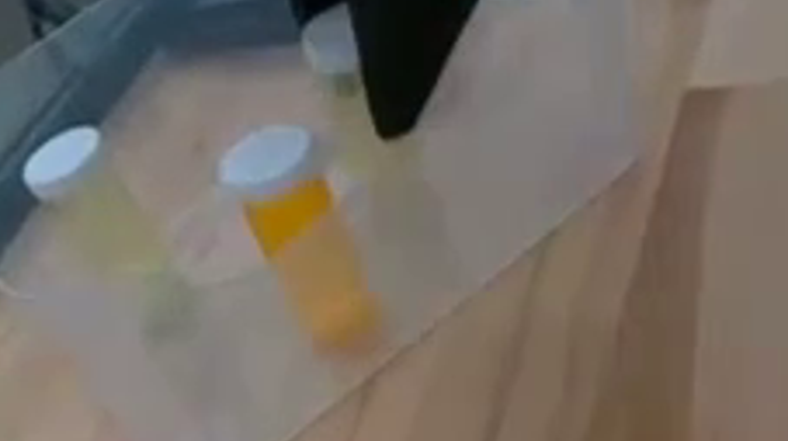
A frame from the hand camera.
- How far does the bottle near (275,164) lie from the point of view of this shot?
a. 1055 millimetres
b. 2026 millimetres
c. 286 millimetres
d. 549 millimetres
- c
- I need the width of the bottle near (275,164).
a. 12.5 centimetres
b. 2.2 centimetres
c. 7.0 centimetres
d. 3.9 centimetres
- b
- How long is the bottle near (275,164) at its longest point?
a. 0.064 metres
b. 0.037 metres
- a
